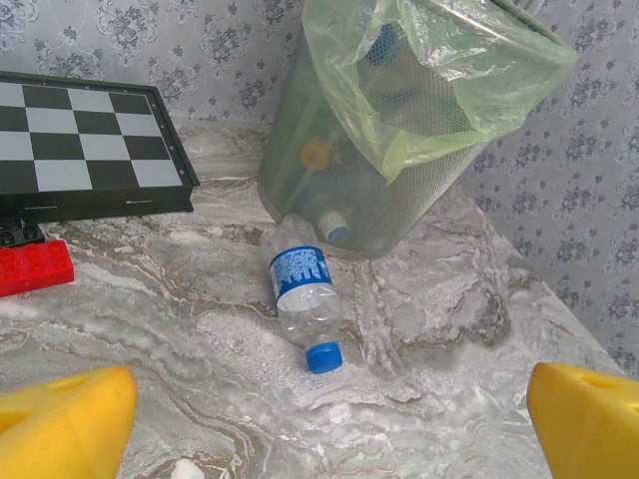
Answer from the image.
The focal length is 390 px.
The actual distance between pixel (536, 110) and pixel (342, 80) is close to 53 cm.
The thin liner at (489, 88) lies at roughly 29 cm from the camera.
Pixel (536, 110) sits 69 cm from the camera.
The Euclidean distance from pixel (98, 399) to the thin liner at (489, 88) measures 31 cm.
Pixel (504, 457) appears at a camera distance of 38 cm.
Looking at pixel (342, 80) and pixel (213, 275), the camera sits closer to pixel (342, 80).
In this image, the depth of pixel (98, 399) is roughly 8 cm.
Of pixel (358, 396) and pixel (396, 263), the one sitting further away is pixel (396, 263).
